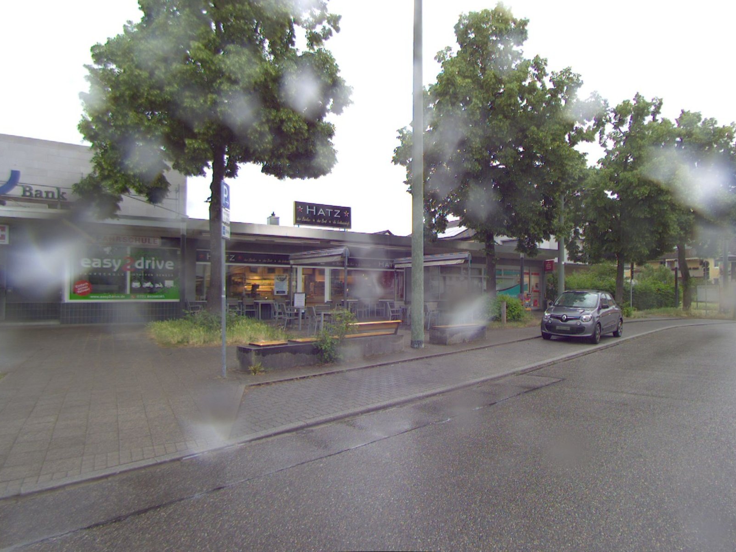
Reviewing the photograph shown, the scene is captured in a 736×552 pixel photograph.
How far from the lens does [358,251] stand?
22860mm

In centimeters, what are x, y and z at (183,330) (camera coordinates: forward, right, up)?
(1307, -521, -147)

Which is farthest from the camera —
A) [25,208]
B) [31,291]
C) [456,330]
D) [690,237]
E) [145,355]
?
[690,237]

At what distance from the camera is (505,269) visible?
92.4 ft

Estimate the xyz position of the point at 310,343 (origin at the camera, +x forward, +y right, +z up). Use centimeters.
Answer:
(899, -112, -129)

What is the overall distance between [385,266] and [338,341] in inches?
578

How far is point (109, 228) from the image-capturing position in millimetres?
17531

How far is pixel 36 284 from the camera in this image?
17833 millimetres

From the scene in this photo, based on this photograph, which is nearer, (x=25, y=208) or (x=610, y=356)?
(x=610, y=356)

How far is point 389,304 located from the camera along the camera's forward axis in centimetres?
2259

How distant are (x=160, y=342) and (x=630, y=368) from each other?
35.2 ft

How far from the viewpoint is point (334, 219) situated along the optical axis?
825 inches

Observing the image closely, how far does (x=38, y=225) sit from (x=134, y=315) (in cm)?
434

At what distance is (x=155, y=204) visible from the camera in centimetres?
1813

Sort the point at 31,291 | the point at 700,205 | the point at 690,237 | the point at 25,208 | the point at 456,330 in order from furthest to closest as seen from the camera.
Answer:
the point at 690,237 > the point at 700,205 > the point at 31,291 > the point at 25,208 > the point at 456,330

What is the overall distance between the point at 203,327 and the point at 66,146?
9432 millimetres

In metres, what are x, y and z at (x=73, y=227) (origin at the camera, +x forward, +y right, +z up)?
(17.15, -10.77, 1.69)

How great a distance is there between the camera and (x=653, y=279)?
1389 inches

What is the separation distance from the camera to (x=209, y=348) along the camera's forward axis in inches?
417

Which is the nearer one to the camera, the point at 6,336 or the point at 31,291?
the point at 6,336

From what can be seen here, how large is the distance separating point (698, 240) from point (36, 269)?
36.8 m

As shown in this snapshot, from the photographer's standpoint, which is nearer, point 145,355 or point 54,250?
point 145,355

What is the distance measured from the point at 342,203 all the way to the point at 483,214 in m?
6.49
